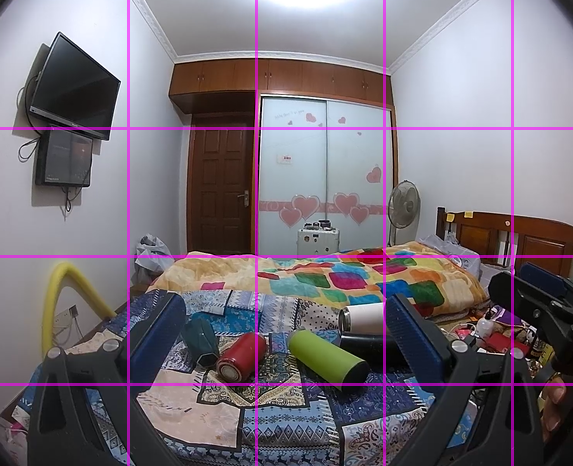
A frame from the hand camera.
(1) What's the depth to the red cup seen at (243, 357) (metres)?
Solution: 0.37
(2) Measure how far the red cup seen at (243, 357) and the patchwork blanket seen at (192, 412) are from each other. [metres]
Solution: 0.13
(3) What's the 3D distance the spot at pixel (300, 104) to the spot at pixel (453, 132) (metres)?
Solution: 1.54
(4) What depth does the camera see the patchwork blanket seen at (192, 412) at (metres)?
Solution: 0.27
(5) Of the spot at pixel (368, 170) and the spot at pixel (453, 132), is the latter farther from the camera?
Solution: No.
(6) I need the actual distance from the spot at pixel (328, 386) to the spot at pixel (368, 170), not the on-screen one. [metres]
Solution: 2.37
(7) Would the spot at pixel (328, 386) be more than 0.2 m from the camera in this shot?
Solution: Yes.
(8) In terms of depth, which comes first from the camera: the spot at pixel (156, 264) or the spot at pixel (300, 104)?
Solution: spot at pixel (156, 264)
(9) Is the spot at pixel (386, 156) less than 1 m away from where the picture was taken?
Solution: No.
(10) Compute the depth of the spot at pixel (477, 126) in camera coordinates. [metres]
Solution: 1.12
